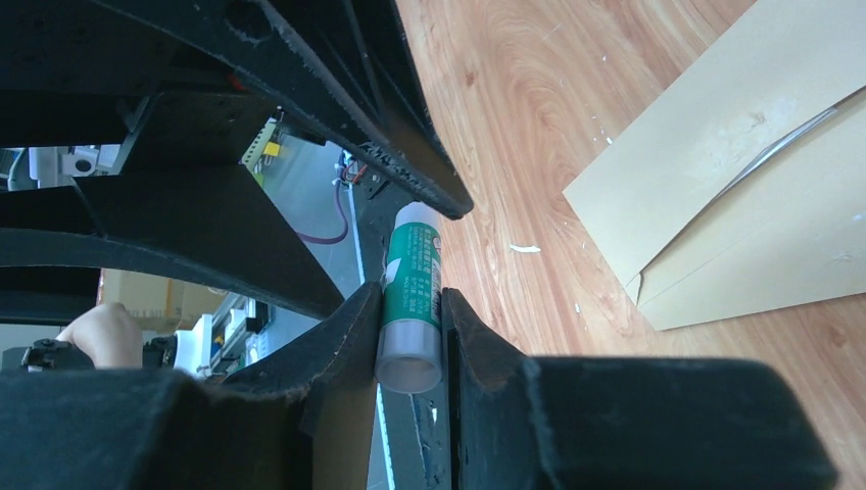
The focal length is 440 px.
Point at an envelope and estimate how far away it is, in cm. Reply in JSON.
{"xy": [756, 249], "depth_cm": 23.7}
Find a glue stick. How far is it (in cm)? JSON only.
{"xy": [410, 337], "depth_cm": 11.7}
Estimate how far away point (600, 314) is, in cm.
30.4
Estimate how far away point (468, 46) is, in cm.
48.2
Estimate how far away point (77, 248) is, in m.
0.130
